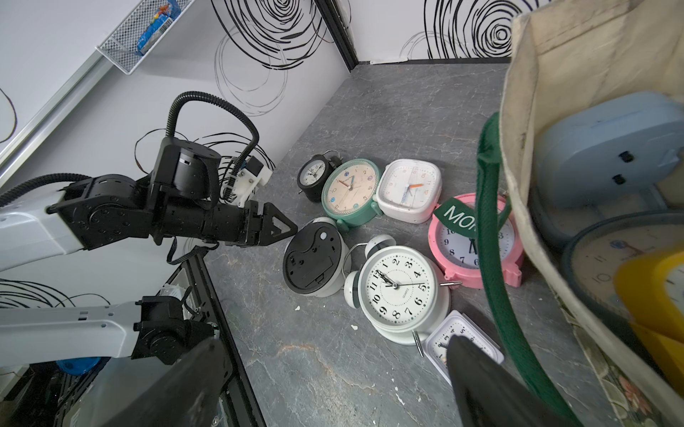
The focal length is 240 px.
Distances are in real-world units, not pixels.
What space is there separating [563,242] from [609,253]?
0.048m

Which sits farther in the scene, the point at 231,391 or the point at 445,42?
the point at 445,42

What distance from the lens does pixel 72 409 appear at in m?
0.645

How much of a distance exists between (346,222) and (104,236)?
32.7 cm

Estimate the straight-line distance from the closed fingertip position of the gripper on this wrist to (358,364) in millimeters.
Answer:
278

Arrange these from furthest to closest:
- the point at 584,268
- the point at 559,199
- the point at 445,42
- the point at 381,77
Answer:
the point at 381,77, the point at 445,42, the point at 559,199, the point at 584,268

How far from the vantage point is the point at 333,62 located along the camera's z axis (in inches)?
29.79

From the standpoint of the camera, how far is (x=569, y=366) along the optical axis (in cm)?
23.1

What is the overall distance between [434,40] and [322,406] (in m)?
0.715

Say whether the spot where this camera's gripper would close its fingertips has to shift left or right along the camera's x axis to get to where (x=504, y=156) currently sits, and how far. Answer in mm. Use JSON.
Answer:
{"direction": "right", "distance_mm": 91}

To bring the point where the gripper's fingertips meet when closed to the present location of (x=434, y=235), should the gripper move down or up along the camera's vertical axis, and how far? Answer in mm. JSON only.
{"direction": "up", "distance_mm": 22}

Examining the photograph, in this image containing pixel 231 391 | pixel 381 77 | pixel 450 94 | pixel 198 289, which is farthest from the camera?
pixel 381 77

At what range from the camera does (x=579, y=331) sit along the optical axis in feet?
0.774

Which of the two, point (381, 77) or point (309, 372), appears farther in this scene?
point (381, 77)

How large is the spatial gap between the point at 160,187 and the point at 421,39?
62.8 cm

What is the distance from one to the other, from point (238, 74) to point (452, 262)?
0.644 meters

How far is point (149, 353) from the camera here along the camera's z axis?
0.379m

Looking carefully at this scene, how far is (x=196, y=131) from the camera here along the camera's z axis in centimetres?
61.4

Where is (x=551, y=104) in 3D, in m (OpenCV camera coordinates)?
(0.181, -0.084, 0.199)

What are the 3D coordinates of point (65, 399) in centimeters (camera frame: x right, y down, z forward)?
(-77.4, 50.1, 68.4)

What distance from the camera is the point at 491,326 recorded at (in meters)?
0.274

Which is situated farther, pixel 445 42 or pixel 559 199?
pixel 445 42

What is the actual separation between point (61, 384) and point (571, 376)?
1232mm

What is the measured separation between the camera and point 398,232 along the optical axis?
0.396m

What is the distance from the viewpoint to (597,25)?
156mm

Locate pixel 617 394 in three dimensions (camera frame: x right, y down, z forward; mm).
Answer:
(247, 149, 209)

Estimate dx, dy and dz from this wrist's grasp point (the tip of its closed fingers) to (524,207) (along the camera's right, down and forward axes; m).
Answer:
(0.097, -0.053, 0.027)
